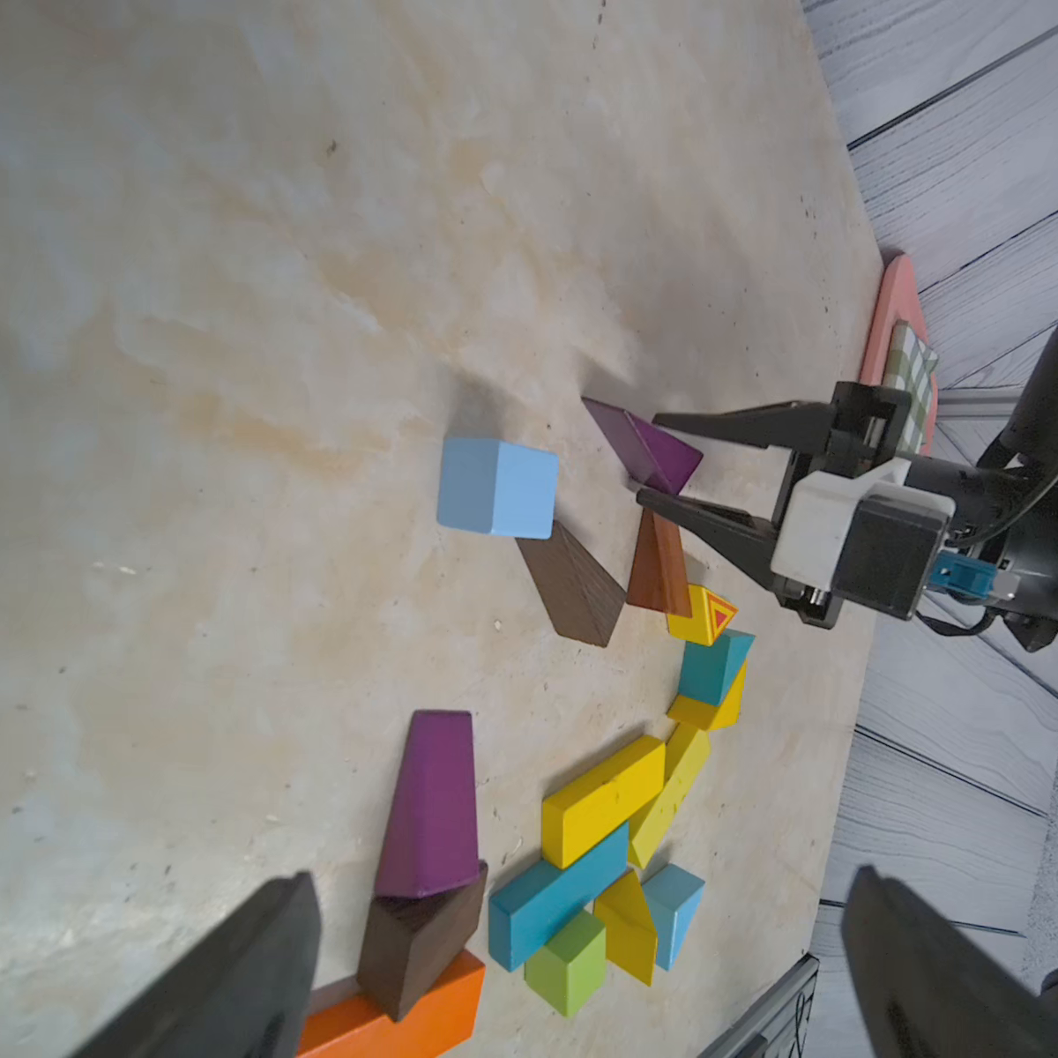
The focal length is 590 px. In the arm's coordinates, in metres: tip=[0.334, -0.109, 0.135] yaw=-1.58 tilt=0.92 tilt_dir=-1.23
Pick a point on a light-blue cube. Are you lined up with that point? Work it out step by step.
Light-blue cube: pixel (495, 475)
Spot straight below the gripper: (236, 695)
Gap right in the image ≈ 0.075 m
Gap up in the image ≈ 0.056 m
Image right, in the arm's axes = (cos(yaw), sin(yaw)) = (cos(-1.58), sin(-1.58)) = (-0.009, -1.000)
Image up, in the arm's axes = (-sin(yaw), cos(yaw)) = (1.000, -0.009)
Move = gap right × image right + gap up × image up = 0.075 × (-0.009, -1.000) + 0.056 × (1.000, -0.009) = (0.055, -0.076) m
New position = tip + move = (0.334, -0.109) + (0.055, -0.076) = (0.389, -0.185) m
Length of the move = √(0.055² + (-0.076)²) = 0.094 m
Lined up (within 0.02 m)? 0.094 ≥ 0.02, so no
